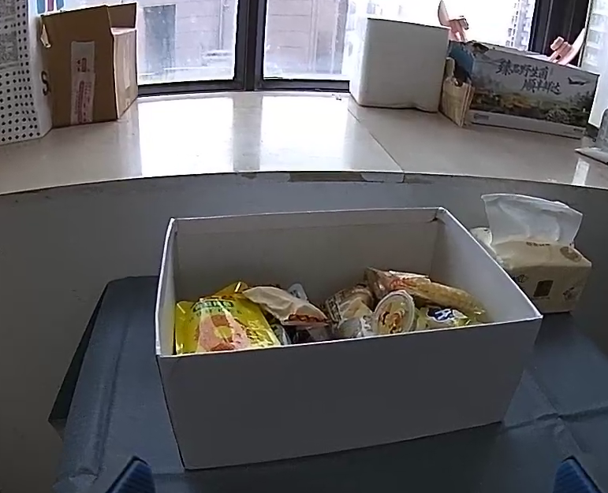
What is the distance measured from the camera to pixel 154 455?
35.7 cm

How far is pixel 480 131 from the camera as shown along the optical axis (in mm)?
826

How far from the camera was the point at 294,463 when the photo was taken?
35.7 centimetres

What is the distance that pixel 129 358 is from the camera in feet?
1.509

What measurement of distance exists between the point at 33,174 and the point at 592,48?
3.810 feet

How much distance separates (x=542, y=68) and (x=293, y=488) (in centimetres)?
87.2

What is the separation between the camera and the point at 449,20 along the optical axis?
37.13 inches

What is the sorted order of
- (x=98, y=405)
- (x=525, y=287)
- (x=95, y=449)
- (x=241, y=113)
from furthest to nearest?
1. (x=241, y=113)
2. (x=525, y=287)
3. (x=98, y=405)
4. (x=95, y=449)

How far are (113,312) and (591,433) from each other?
528mm

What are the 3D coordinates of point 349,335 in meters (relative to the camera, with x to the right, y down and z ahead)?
(0.040, 0.078, 0.422)

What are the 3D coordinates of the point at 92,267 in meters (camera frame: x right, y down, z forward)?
(-0.272, 0.019, 0.582)

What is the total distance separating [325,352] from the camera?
310 millimetres

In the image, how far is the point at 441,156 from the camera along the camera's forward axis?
66.2 centimetres

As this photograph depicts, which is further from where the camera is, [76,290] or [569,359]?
[76,290]

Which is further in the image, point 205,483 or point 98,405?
point 98,405

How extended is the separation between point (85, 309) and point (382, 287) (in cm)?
40.6

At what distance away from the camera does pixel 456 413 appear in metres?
0.372
